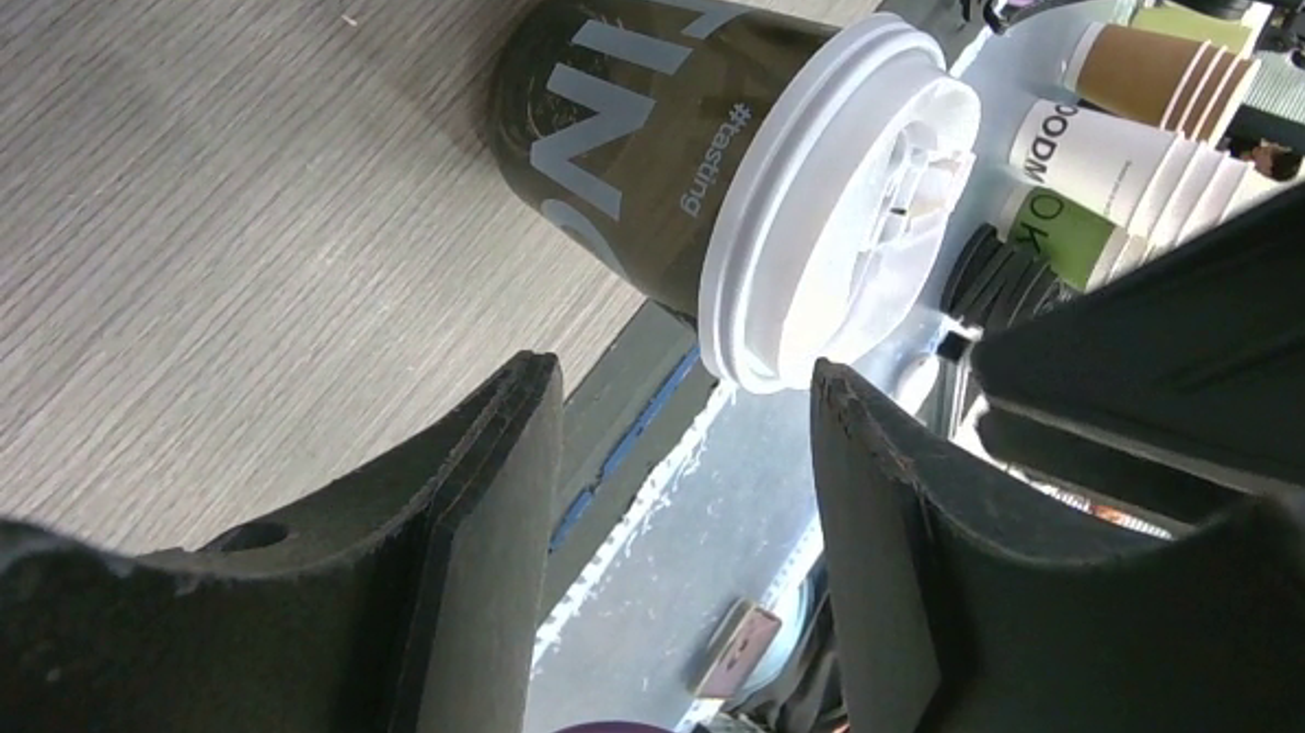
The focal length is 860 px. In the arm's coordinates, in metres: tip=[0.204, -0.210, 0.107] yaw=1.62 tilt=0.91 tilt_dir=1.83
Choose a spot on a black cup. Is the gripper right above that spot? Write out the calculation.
Black cup: pixel (636, 90)
Spot straight below the gripper: (347, 168)
Offset right in the picture ≈ 0.043 m
Offset up in the picture ≈ 0.019 m
Picture right, in the arm's axes = (cos(yaw), sin(yaw)) = (cos(1.62), sin(1.62)) = (-0.049, 0.999)
Picture up, in the arm's axes = (-sin(yaw), cos(yaw)) = (-0.999, -0.049)
Move = offset right * picture right + offset up * picture up = 0.043 * (-0.049, 0.999) + 0.019 * (-0.999, -0.049) = (-0.021, 0.042) m
New position = tip + move = (0.204, -0.210) + (-0.021, 0.042) = (0.183, -0.168) m
Distance to move = sqrt((-0.021)^2 + 0.042^2) = 0.047 m
Lined up (within 0.02 m)? 0.047 >= 0.02, so no
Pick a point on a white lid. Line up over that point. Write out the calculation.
White lid: pixel (855, 171)
Spot straight below the gripper: (347, 168)
Offset right in the picture ≈ 0.044 m
Offset up in the picture ≈ 0.020 m
Picture right, in the arm's axes = (cos(yaw), sin(yaw)) = (cos(1.62), sin(1.62)) = (-0.049, 0.999)
Picture up, in the arm's axes = (-sin(yaw), cos(yaw)) = (-0.999, -0.049)
Move = offset right * picture right + offset up * picture up = 0.044 * (-0.049, 0.999) + 0.020 * (-0.999, -0.049) = (-0.022, 0.043) m
New position = tip + move = (0.204, -0.210) + (-0.022, 0.043) = (0.182, -0.167) m
Distance to move = sqrt((-0.022)^2 + 0.043^2) = 0.048 m
Lined up to begin with (within 0.02 m)? 0.048 >= 0.02, so no
